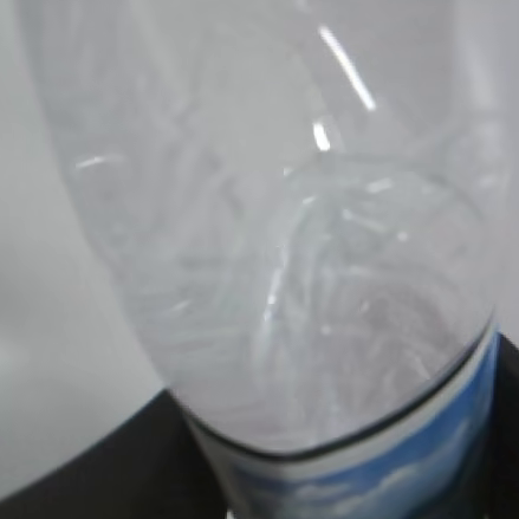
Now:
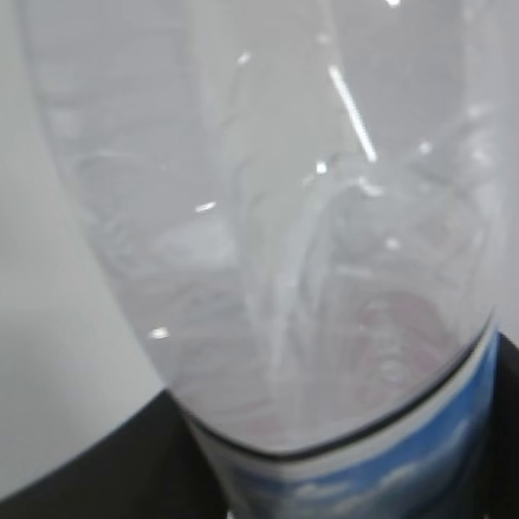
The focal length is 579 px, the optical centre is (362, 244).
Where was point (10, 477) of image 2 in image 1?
hidden
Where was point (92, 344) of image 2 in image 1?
[131, 362]
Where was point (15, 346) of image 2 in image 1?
[55, 373]
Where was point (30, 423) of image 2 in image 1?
[80, 444]
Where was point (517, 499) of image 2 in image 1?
on the gripper
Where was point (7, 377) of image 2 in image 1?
[51, 403]
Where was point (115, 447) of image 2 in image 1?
on the gripper
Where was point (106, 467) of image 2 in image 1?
on the gripper
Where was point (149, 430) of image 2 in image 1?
on the gripper
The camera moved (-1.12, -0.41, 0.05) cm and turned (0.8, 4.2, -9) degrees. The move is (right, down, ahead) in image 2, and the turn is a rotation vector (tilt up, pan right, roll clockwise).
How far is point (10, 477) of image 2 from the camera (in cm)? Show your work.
Match in image 1: hidden, so can't triangulate
Depth by eye ≈ 17.0 cm
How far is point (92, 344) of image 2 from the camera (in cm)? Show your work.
Match in image 1: (131, 362)
Lens distortion: small
Corrected for the turn = (131, 362) rotated by (-0.8, -4.2, 9) degrees = (63, 332)
Shift in x = 63 − 92 = -29 px
Pixels from centre = 63 − 362 = -299 px
Depth = (focal length × move right − pixels from centre × move ahead) ÷ shift = (579 × (-1.12) − (-299) × 0.05) ÷ (-29) = (-648.48 − (-14.95)) ÷ (-29) = -633.53 ÷ (-29) = 21.8 cm
